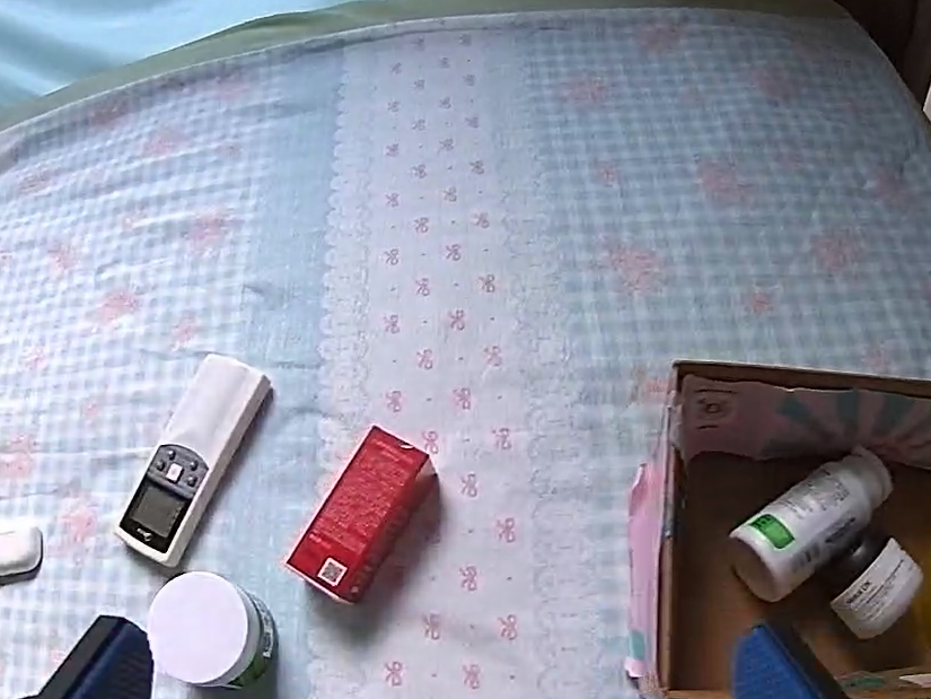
<question>Relative to the remote, is steering to the right a move toward or away from it?</question>
<answer>away from</answer>
<question>If the wrist turned the camera away from the remote, would it be turning left or right?</question>
<answer>right</answer>
